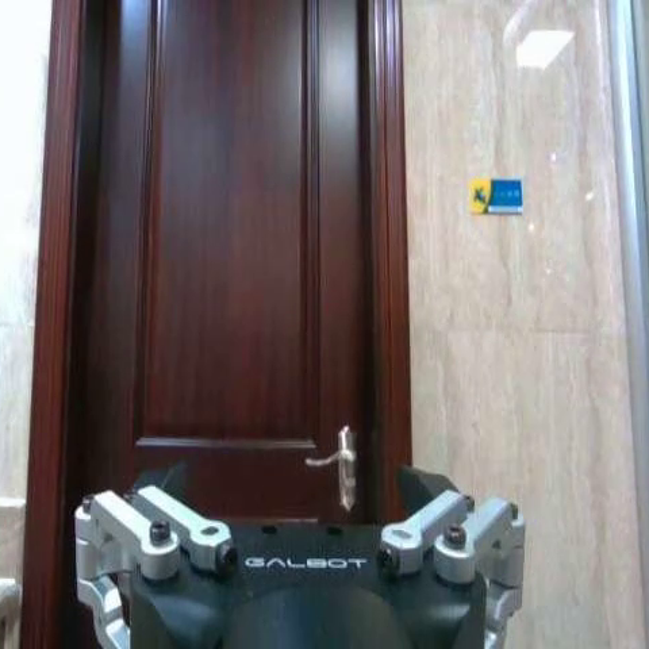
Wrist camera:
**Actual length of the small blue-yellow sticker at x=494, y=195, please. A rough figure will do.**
0.12 m

